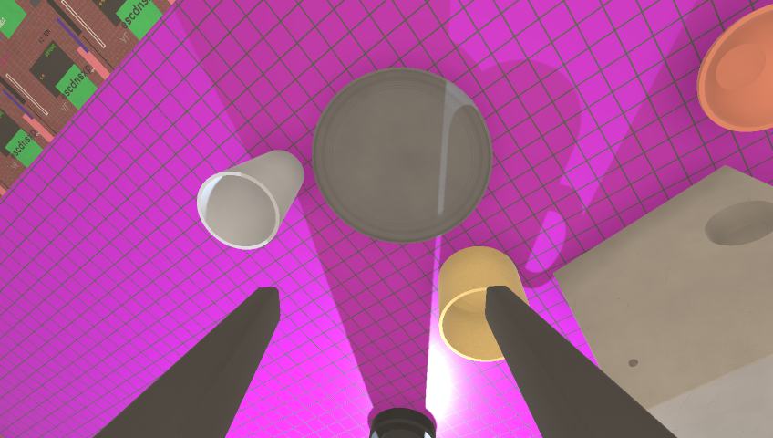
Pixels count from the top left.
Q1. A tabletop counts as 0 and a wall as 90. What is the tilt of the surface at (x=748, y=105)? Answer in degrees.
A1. 44 deg.

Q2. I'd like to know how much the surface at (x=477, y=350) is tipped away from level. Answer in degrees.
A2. 90 deg.

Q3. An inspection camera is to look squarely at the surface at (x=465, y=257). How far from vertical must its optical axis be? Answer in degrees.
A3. 90 deg.

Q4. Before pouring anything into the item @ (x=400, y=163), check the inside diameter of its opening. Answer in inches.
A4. 6.6 inches.

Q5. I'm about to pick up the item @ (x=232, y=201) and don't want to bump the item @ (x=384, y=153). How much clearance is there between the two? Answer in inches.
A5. 0.5 inches.

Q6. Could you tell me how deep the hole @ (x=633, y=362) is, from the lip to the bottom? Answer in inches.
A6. 0.2 inches.

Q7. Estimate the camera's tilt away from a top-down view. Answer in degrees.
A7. 26 deg.

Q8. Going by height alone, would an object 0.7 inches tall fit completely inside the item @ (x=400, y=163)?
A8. No.

